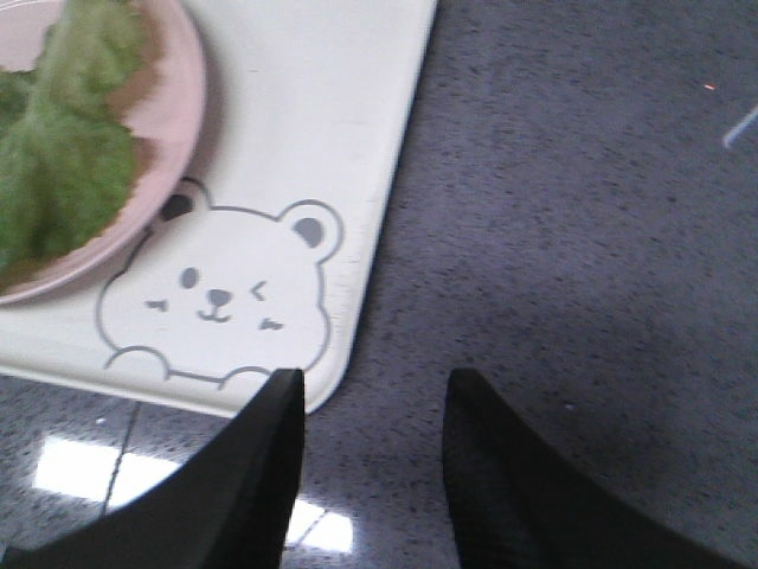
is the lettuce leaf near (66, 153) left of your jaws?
yes

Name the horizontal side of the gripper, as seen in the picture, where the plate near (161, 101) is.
left

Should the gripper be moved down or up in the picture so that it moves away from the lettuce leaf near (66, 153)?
down

